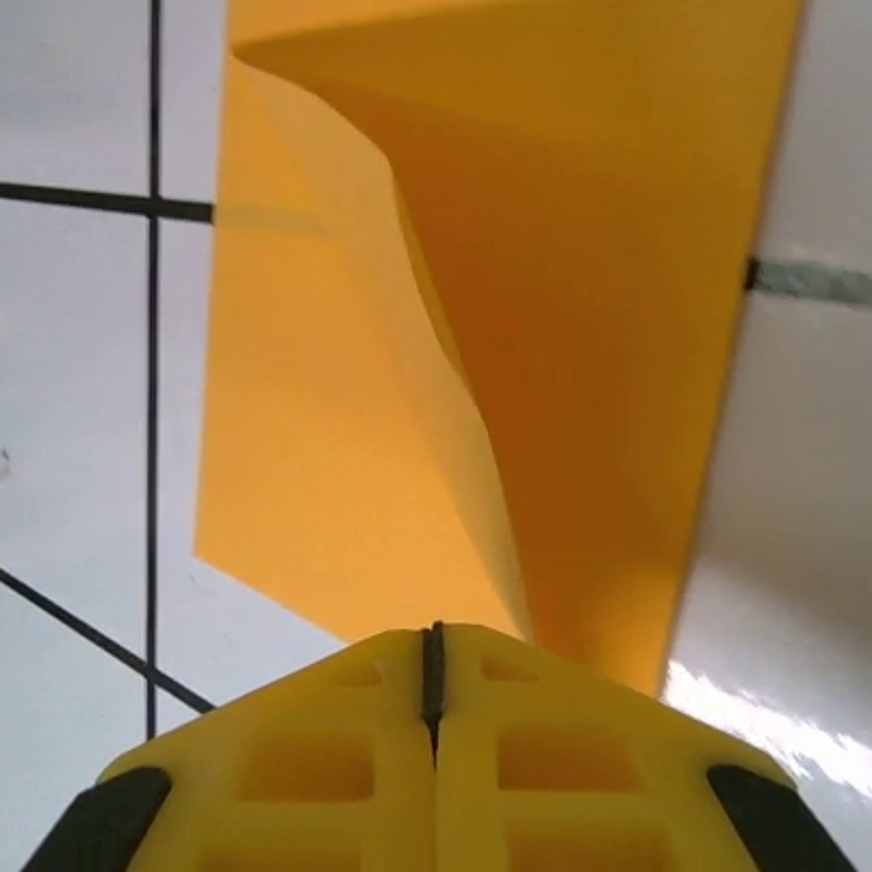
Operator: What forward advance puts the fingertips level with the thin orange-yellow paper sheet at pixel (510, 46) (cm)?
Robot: 5.3 cm
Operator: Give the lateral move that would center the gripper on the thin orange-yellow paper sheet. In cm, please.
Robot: 1.0 cm right
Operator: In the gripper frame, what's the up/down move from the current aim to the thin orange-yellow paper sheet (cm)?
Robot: 5.9 cm up
